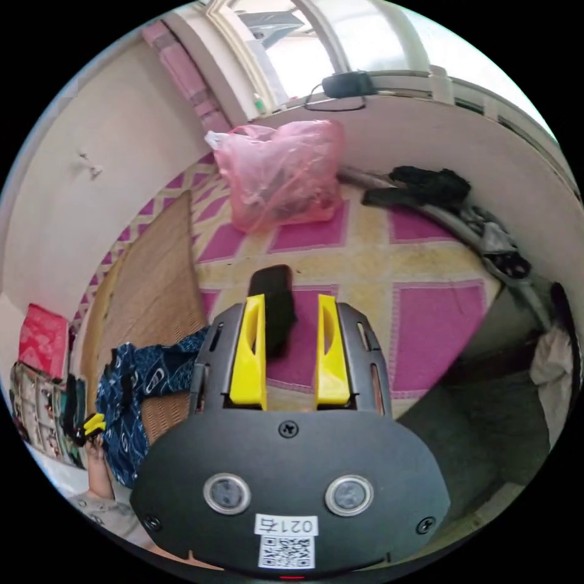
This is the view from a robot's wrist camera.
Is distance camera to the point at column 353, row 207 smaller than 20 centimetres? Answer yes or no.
no
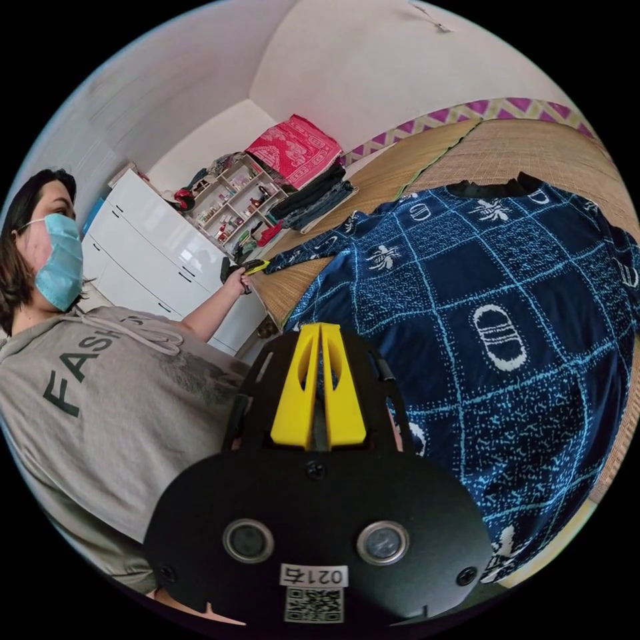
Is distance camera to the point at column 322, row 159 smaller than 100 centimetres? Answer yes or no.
no
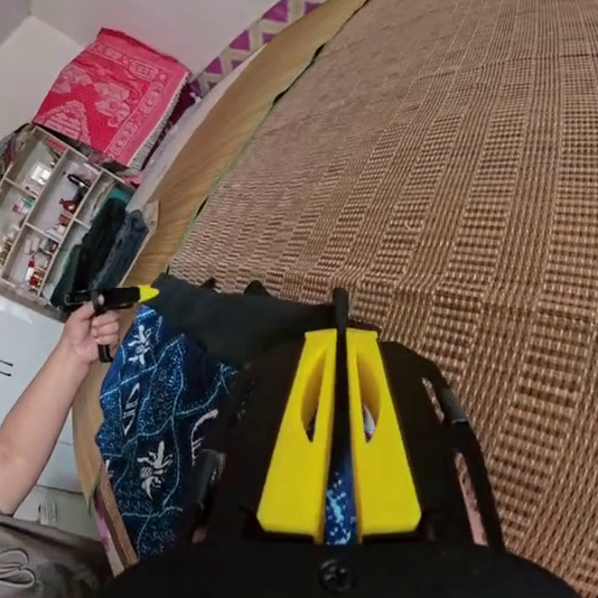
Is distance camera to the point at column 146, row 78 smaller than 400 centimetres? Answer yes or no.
yes
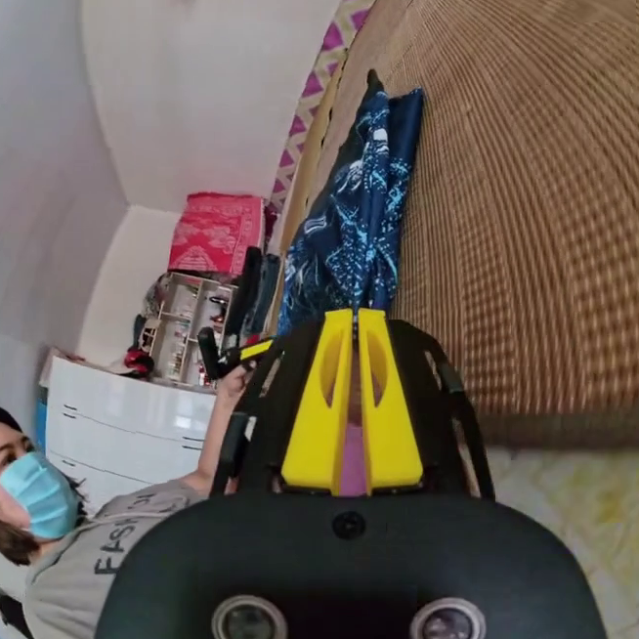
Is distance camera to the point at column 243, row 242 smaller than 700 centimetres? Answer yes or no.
yes
